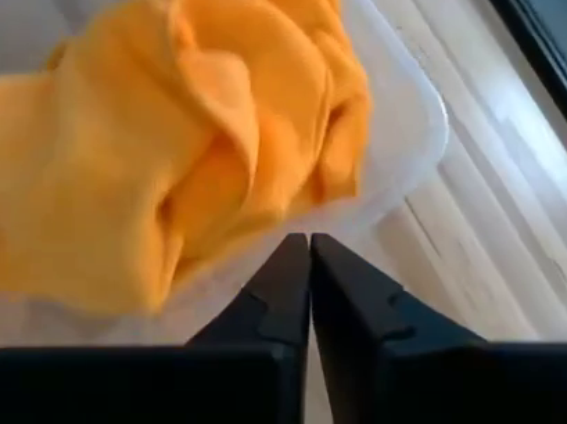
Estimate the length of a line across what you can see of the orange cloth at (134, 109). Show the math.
True span ≈ 12.3 cm
Edges: (83, 33), (228, 250)
Span in pixels = √((228 − 83)² + (250 − 33)²) = 261 px
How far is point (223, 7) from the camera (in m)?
0.225
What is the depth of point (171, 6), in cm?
21.1
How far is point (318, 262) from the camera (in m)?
0.090
